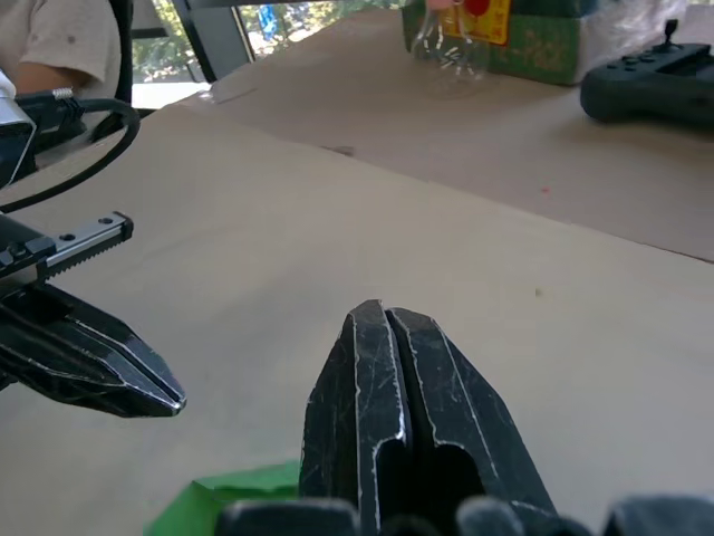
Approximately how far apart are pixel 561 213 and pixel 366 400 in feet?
0.673

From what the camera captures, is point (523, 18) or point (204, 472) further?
point (523, 18)

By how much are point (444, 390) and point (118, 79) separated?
0.887 m

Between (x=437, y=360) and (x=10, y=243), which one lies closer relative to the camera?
(x=437, y=360)

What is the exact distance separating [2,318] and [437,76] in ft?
1.239

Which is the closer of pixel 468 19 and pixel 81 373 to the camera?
pixel 81 373

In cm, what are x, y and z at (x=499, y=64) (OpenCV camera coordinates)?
(12.0, -17.0, 36.8)

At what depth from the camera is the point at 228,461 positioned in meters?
0.175

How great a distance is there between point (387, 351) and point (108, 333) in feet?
0.395

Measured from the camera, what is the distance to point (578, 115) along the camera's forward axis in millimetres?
309

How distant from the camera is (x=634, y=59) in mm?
288

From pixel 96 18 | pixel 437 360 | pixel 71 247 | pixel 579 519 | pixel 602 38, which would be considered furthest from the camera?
pixel 96 18

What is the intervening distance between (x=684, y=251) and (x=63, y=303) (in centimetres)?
25.5

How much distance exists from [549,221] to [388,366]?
0.190 m

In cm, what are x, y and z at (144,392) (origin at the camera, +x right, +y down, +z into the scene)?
(-6.9, 4.1, 13.9)

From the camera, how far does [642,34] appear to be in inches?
13.96

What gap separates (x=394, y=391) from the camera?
6.5 cm

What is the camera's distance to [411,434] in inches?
2.37

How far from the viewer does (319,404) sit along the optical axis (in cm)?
6.8

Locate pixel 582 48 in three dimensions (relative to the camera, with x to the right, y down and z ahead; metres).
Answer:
(0.167, -0.160, 0.320)

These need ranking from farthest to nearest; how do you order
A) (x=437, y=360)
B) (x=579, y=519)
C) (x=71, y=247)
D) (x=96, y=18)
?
(x=96, y=18)
(x=71, y=247)
(x=579, y=519)
(x=437, y=360)

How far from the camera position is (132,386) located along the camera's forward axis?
13.8 cm

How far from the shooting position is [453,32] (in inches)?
14.76
